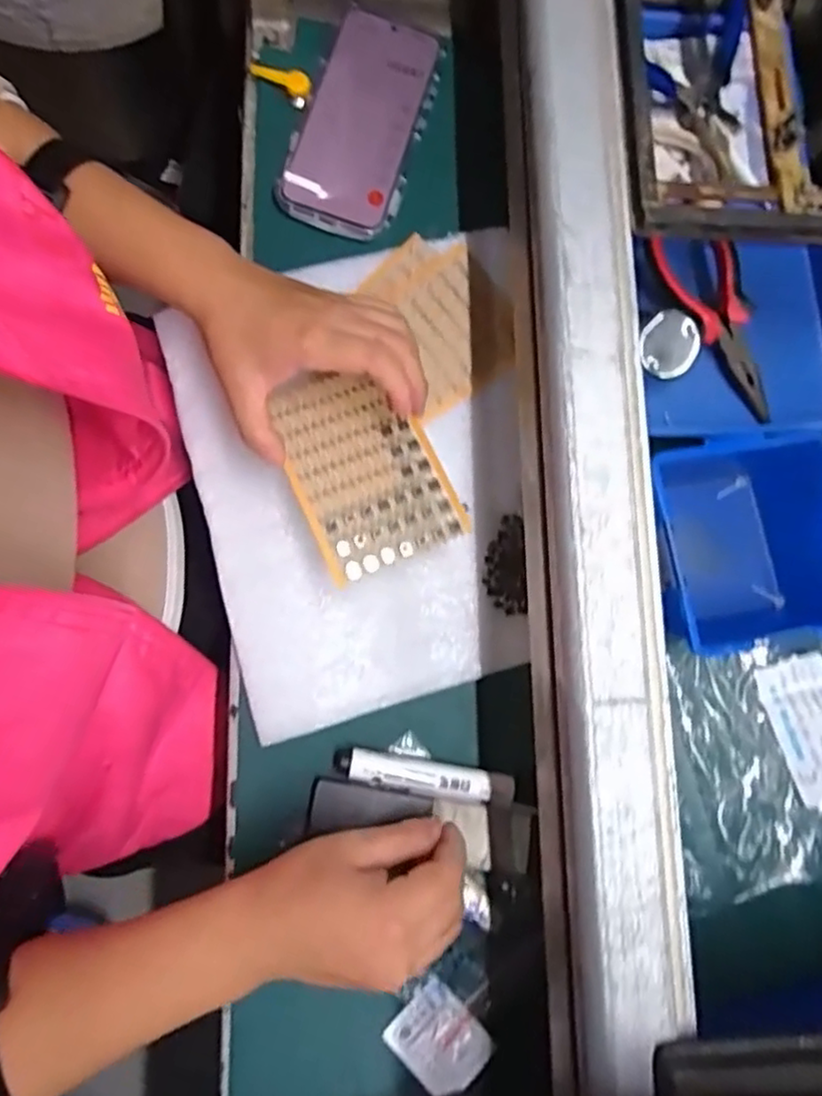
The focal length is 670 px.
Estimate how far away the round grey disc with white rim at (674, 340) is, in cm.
42.1
